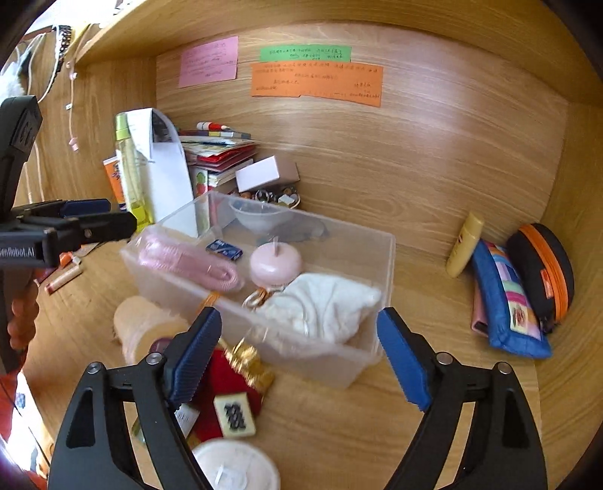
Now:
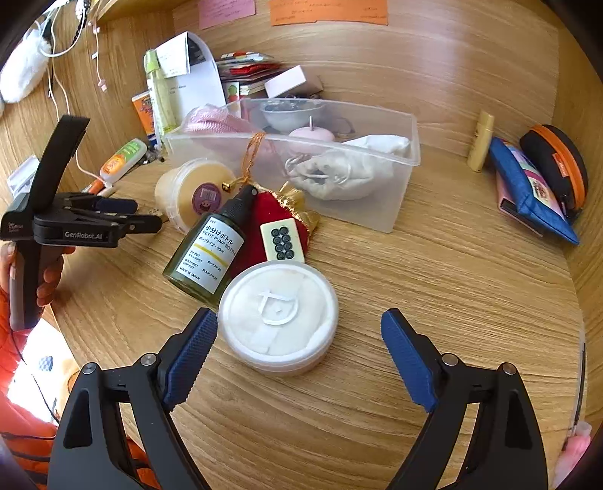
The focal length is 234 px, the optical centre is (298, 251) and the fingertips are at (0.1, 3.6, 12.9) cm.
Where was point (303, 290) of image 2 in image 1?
[252, 468]
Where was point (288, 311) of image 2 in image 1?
[239, 483]
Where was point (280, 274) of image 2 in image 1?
[233, 452]
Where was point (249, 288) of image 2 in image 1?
[206, 461]
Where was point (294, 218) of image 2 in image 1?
[247, 388]
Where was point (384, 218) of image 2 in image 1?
[341, 377]
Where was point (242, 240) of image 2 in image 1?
[198, 412]
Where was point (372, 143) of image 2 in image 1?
[338, 297]
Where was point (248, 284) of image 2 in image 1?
[205, 456]
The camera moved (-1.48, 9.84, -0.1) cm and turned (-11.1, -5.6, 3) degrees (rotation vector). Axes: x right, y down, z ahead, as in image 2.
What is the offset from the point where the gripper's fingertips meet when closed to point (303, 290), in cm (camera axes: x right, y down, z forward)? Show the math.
Same point in image 1: (252, 468)
Lens distortion: too large to triangulate
Estimated depth ≈ 12.6 cm
Right of the camera = (x - centre x) * depth / focal length = (303 - 298) * 12.6 / 234 = 0.3 cm
Down from the camera = (y - centre y) * depth / focal length = (290 - 251) * 12.6 / 234 = 2.1 cm
From the fingertips = (right, down, depth) - fingertips = (0.3, 2.1, 12.6) - (0.1, 3.6, 12.9) = (0.2, -1.5, -0.3) cm
If I closed now, would that point be between the fingertips? maybe
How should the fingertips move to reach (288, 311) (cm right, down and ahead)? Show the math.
Same point in image 1: (239, 483)
Lens distortion: too large to triangulate
Estimated depth ≈ 11.8 cm
Right of the camera = (x - centre x) * depth / focal length = (288 - 298) * 11.8 / 234 = -0.5 cm
Down from the camera = (y - centre y) * depth / focal length = (311 - 251) * 11.8 / 234 = 3.0 cm
From the fingertips = (right, down, depth) - fingertips = (-0.5, 3.0, 11.8) - (0.1, 3.6, 12.9) = (-0.6, -0.6, -1.1) cm
If I closed now, would that point be between the fingertips? yes
